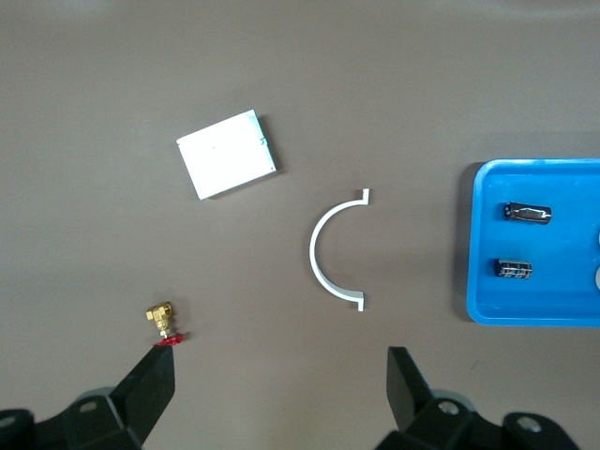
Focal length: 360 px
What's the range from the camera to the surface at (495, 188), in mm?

578

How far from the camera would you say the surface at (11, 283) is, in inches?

25.5

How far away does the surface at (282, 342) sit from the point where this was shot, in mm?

637

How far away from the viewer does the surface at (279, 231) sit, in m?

0.609

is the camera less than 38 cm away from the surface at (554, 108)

No.

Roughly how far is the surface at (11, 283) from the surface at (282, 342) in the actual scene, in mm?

498

